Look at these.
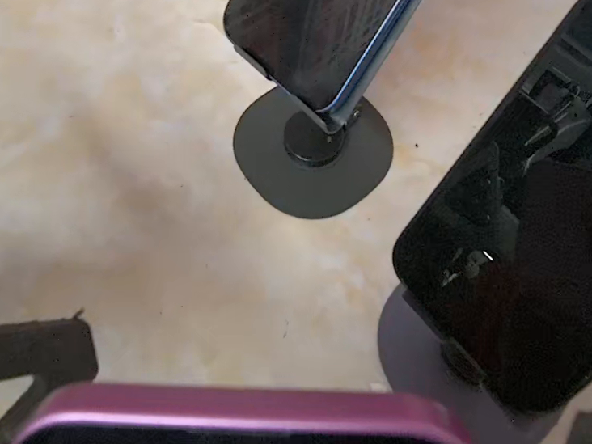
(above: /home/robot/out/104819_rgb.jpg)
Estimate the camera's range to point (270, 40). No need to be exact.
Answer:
Point (270, 40) is at a depth of 23 centimetres.
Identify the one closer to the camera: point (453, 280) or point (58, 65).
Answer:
The nearer to the camera, of point (453, 280) and point (58, 65), is point (453, 280).
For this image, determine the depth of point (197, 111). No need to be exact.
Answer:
Looking through the camera, point (197, 111) is about 31 centimetres away.
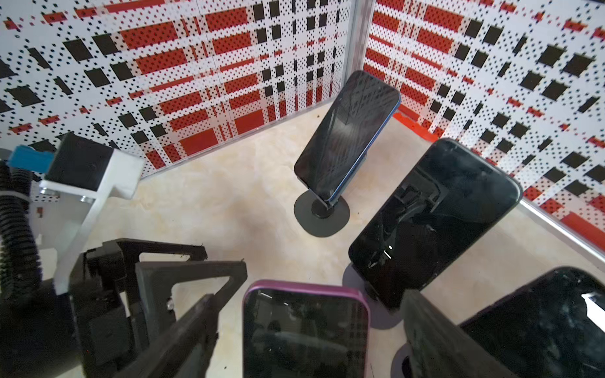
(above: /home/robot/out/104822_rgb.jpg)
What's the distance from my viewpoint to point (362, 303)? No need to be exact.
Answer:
Point (362, 303) lies at roughly 12 centimetres from the camera.
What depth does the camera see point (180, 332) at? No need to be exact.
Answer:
Relative to the camera, point (180, 332) sits at a depth of 7 centimetres.
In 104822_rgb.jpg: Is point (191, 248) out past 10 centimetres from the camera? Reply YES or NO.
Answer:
YES
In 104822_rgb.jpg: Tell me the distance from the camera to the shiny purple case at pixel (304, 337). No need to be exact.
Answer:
The distance from the camera to the shiny purple case at pixel (304, 337) comes out to 12 centimetres.
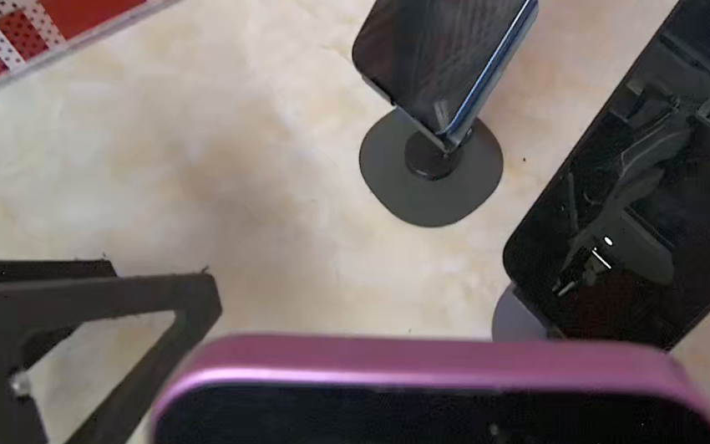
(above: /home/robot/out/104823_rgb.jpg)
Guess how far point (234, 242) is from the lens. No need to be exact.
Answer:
Along the camera's viewing axis, point (234, 242) is 33 centimetres out.
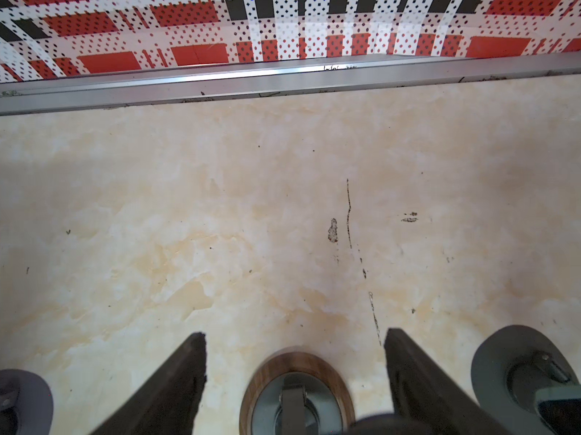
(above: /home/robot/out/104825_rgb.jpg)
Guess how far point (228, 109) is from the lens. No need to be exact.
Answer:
The camera sees point (228, 109) at a depth of 27 centimetres.
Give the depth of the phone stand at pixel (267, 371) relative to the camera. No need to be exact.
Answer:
The camera sees the phone stand at pixel (267, 371) at a depth of 21 centimetres.
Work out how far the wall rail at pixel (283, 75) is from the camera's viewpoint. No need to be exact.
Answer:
The picture puts the wall rail at pixel (283, 75) at a depth of 29 centimetres.
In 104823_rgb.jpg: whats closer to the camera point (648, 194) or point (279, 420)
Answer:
Out of point (648, 194) and point (279, 420), closest to the camera is point (279, 420).
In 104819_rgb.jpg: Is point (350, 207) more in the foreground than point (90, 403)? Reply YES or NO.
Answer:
NO
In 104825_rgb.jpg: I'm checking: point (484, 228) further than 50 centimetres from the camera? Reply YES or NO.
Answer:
NO
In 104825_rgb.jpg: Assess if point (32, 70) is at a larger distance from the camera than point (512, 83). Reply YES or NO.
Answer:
YES
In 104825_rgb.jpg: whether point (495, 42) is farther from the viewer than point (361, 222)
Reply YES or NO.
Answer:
YES
